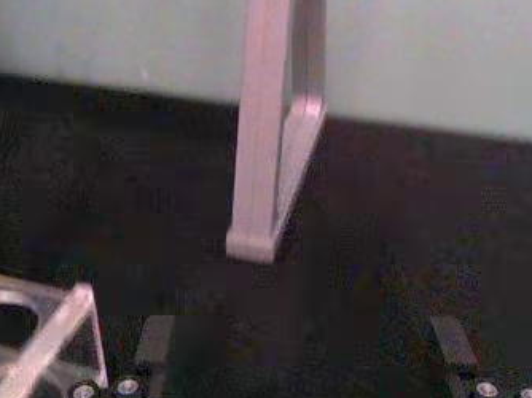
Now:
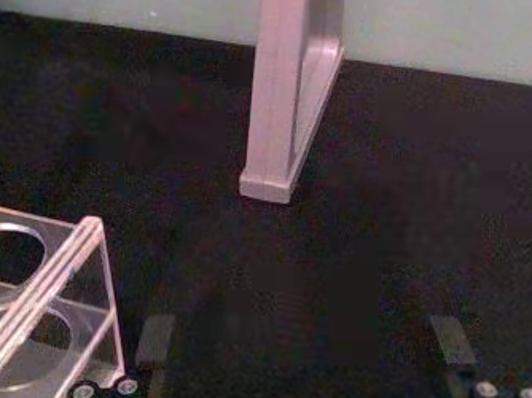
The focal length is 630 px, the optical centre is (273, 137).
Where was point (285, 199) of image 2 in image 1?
[270, 257]
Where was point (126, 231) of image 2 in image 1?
[118, 291]
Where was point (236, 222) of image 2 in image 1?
[223, 279]
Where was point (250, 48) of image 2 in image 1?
[235, 109]
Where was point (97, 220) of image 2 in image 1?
[88, 287]
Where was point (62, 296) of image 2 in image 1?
[56, 361]
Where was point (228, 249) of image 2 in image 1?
[215, 306]
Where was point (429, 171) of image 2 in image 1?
[408, 225]
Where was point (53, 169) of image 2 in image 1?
[47, 231]
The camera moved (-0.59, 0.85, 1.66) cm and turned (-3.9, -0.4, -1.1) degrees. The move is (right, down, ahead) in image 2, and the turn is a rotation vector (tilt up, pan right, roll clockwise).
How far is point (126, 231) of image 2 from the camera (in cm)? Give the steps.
Match in image 1: (118, 291)
Lens distortion: small
Without the rotation = (118, 291) rotated by (3.9, 0.4, 1.1) degrees = (122, 243)
Shift in y = 243 - 231 = 12 px
Pixels from centre = 243 - 137 = 106 px
Depth = (focal length * move down - pixels from centre * move ahead) / shift = (630 * 0.85 - 106 * 1.66) / 12 = (535.5 - 175.96) / 12 = 359.54 / 12 = 30.0 cm
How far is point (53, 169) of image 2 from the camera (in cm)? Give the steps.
Match in image 1: (47, 231)
Lens distortion: small
Without the rotation = (47, 231) rotated by (3.9, 0.4, 1.1) degrees = (52, 183)
Shift in y = 183 - 169 = 14 px
Pixels from centre = 183 - 137 = 46 px
Depth = (focal length * move down - pixels from centre * move ahead) / shift = (630 * 0.85 - 46 * 1.66) / 14 = (535.5 - 76.36) / 14 = 459.14 / 14 = 32.8 cm
